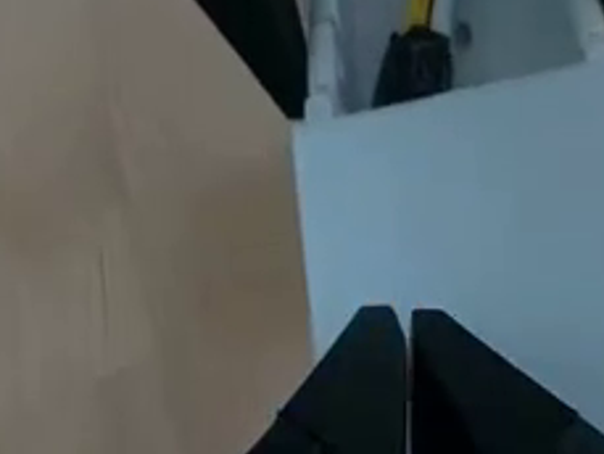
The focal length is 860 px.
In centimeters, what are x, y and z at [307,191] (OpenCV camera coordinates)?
(0.1, -0.5, 12.6)

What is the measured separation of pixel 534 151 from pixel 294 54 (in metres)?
0.04

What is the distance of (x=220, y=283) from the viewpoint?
182mm

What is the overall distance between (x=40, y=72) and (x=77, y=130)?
24mm

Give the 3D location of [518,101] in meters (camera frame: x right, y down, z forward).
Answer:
(0.031, -0.018, 0.122)

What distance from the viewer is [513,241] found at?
112 mm

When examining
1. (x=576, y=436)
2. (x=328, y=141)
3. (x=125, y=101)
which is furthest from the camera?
(x=125, y=101)

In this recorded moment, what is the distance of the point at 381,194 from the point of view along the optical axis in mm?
123

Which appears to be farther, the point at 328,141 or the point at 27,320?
the point at 27,320

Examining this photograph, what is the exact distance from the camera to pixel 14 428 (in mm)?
181

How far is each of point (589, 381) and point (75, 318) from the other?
12.0 centimetres

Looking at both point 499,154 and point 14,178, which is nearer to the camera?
point 499,154

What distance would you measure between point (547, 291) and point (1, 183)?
148 millimetres

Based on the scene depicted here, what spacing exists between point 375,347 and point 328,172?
1.59 inches

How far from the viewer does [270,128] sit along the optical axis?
0.639 ft

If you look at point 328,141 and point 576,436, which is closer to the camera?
point 576,436

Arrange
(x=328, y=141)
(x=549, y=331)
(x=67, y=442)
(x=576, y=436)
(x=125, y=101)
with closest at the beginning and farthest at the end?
(x=576, y=436) < (x=549, y=331) < (x=328, y=141) < (x=67, y=442) < (x=125, y=101)

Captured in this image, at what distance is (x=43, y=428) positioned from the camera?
0.18 metres

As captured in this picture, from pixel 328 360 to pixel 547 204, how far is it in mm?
42

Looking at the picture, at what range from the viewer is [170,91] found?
20.8 cm

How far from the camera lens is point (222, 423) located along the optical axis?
0.552 ft

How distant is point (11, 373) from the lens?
0.19 metres

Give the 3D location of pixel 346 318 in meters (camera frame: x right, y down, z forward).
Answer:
(0.006, 0.012, 0.116)
